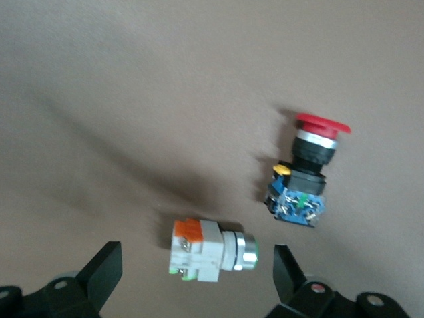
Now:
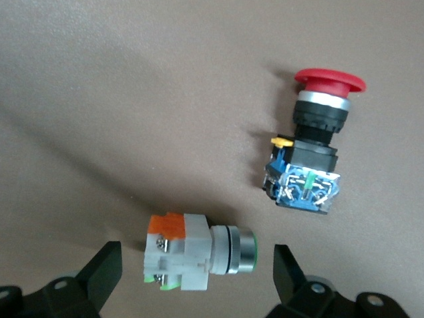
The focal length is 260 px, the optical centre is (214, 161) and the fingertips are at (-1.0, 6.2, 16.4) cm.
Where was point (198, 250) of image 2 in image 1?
[212, 251]
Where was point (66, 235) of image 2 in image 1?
[107, 232]
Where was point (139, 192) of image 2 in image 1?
[165, 201]
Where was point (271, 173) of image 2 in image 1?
[272, 192]
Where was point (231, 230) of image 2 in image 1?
[237, 236]
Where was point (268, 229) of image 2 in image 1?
[267, 235]
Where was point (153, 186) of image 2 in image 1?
[176, 196]
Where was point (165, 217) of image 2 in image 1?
[186, 223]
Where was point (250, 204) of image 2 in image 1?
[254, 215]
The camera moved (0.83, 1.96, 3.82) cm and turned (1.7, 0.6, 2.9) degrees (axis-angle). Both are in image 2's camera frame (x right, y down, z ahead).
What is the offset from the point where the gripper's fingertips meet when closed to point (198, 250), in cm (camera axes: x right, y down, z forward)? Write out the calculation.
Same point in image 1: (212, 251)
Lens distortion: small
Without the rotation = (212, 251) rotated by (-1.7, -0.6, -2.9) degrees = (214, 260)
Parallax in x = 214 - 198 = 16 px
Pixels from centre = 214 - 214 = 0 px
Depth = (focal length * move right - pixels from centre * move ahead) / parallax = (260 * 0.83 - 0 * 3.82) / 16 = (215.8 - 0) / 16 = 215.8 / 16 = 13.5 cm
Right of the camera = (x - centre x) * depth / focal length = (198 - 214) * 13.5 / 260 = -0.8 cm
Down from the camera = (y - centre y) * depth / focal length = (250 - 161) * 13.5 / 260 = 4.6 cm
Offset = (right, down, depth) - fingertips = (-0.8, 4.6, 13.5) - (-1.0, 6.2, 16.4) = (0.2, -1.6, -2.9) cm
If I closed now, would that point be between the fingertips? no
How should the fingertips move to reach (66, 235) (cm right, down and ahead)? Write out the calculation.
Same point in image 1: (107, 232)
Lens distortion: small
Without the rotation = (107, 232) rotated by (-1.7, -0.6, -2.9) degrees = (107, 246)
Parallax in x = 107 - 66 = 41 px
Pixels from centre = 107 - 214 = -107 px
Depth = (focal length * move right - pixels from centre * move ahead) / parallax = (260 * 0.83 - (-107) * 3.82) / 41 = (215.8 - (-408.74)) / 41 = 624.54 / 41 = 15.2 cm
Right of the camera ≈ -8.8 cm
Down from the camera ≈ 4.4 cm
Offset = (right, down, depth) - fingertips = (-8.8, 4.4, 15.2) - (-1.0, 6.2, 16.4) = (-7.8, -1.8, -1.2) cm
If I closed now, would that point be between the fingertips? no
